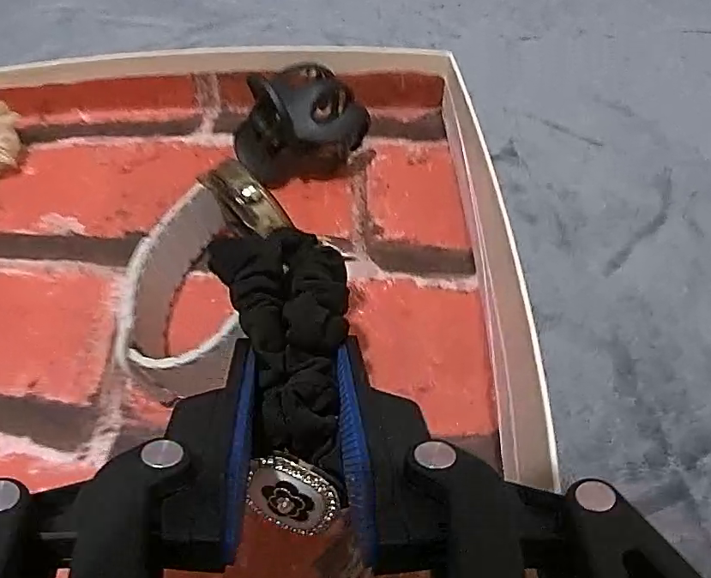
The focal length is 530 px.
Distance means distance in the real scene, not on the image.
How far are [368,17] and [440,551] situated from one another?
1.118ft

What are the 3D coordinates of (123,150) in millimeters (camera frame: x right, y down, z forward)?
(-109, -64, 227)

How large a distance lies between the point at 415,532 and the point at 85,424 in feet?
0.391

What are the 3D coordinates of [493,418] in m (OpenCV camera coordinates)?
(0.042, 0.040, 0.155)

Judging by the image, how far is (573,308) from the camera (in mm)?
185

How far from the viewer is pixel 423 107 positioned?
0.248 m

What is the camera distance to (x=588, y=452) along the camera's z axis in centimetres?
15.0

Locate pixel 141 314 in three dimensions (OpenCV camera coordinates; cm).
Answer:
(-6.7, 0.9, 15.8)

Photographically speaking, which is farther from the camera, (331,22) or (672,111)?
(331,22)

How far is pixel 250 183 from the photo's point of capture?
156 millimetres

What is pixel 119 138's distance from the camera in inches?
9.19

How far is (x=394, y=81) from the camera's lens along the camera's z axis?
9.35 inches

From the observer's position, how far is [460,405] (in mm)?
158

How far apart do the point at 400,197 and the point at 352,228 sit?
2.6cm

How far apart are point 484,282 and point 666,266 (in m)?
0.089

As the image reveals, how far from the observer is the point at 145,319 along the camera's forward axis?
15.9 cm

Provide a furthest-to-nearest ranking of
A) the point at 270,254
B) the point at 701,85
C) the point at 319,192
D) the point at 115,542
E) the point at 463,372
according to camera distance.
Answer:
1. the point at 701,85
2. the point at 319,192
3. the point at 463,372
4. the point at 270,254
5. the point at 115,542

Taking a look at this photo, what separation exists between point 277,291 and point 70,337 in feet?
0.310

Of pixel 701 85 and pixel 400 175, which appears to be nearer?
pixel 400 175

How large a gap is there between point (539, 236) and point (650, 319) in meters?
0.057

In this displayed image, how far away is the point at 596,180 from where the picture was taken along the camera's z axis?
0.229 metres

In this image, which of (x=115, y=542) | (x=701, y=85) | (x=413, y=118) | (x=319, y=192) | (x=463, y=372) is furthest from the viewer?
(x=701, y=85)
